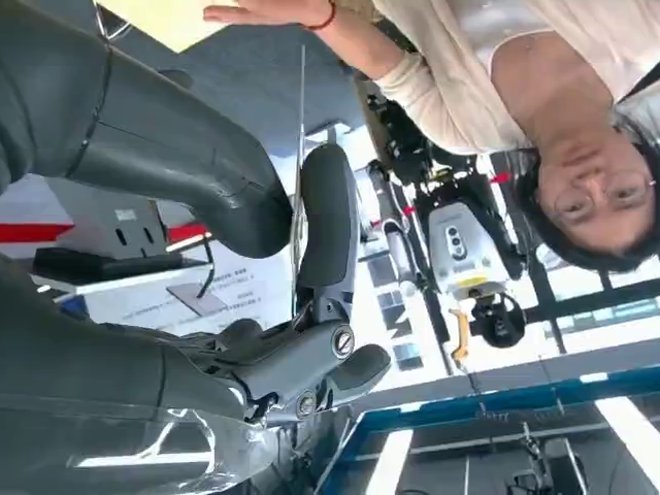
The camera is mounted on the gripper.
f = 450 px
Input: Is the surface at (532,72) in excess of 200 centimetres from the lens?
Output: No.
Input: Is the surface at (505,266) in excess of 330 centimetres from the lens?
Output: No.
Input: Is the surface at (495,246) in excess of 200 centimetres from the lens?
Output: No.
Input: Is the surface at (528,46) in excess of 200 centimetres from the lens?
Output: No.
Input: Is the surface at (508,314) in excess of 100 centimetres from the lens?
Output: Yes.
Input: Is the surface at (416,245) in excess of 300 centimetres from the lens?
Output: No.
